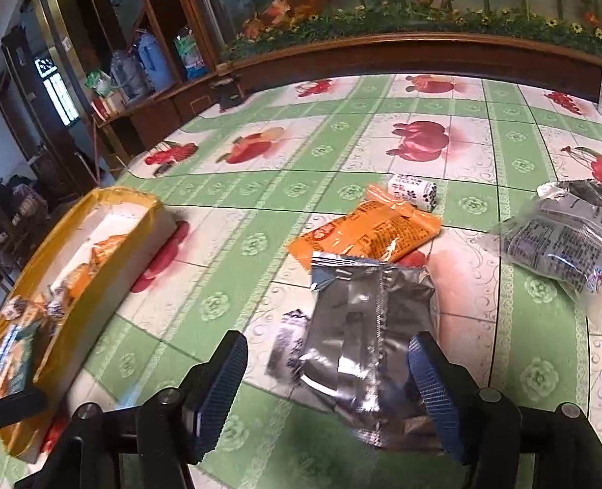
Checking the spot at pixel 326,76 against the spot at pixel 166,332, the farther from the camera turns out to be the spot at pixel 326,76.
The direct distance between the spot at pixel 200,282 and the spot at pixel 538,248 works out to 22 cm.
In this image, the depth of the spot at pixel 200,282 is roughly 22 cm.
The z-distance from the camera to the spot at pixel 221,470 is 12 cm.
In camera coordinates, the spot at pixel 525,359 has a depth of 11 cm.
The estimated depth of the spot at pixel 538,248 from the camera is 13 cm.
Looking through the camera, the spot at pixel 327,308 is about 14 cm away.
